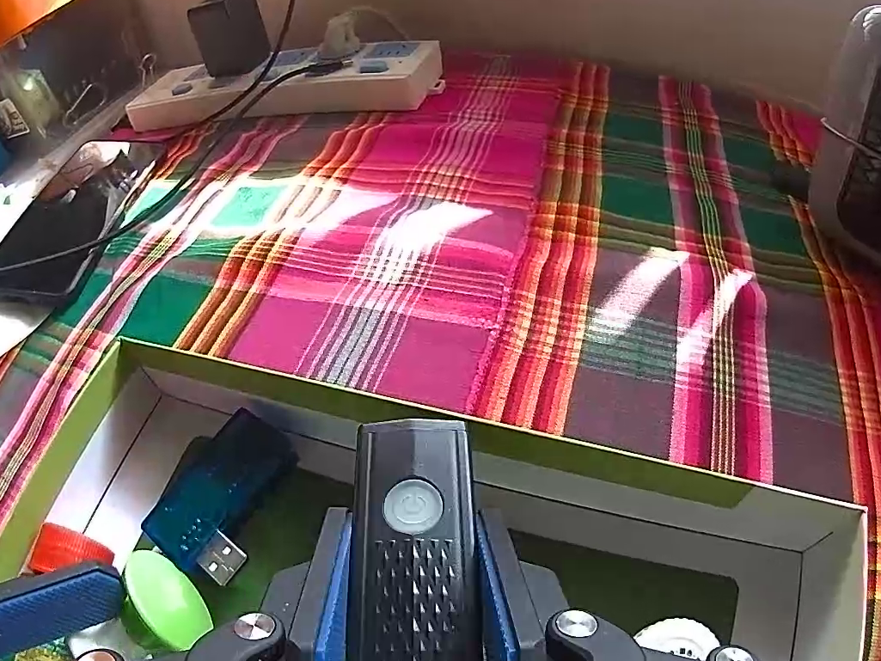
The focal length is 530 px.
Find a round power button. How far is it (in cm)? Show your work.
Location: (412, 504)
Edge pixels: (385, 497), (440, 515)
Size in pixels = √((440 - 385)² + (515 - 497)²) = 58 px
Actual size ≈ 1.3 cm
Depth = focal length · actual size / size in pixels = 530 · 1.3 / 58 = 11.9 cm
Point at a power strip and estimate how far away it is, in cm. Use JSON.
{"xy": [389, 73], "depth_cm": 29.0}
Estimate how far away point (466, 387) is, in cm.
18.0
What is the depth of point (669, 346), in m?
0.18
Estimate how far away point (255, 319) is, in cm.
21.2
